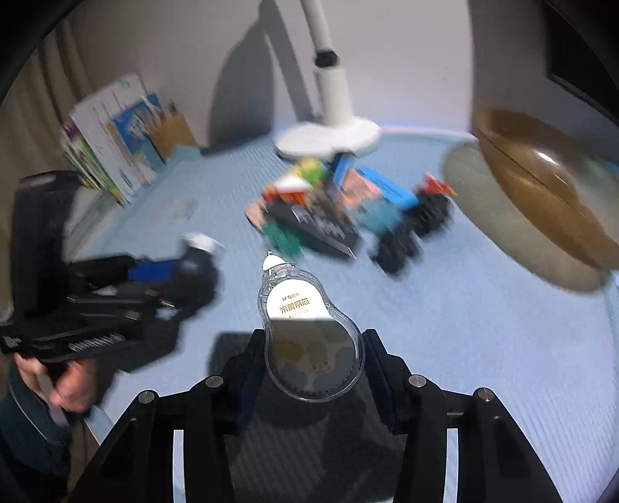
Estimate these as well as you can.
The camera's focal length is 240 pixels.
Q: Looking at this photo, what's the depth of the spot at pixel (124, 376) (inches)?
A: 5.9
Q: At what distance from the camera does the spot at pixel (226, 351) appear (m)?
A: 0.150
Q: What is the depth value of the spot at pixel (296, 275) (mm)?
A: 121
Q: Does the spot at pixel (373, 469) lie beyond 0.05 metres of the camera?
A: Yes.
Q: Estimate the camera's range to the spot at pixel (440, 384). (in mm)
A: 108
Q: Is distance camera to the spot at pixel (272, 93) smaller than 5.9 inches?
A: No.
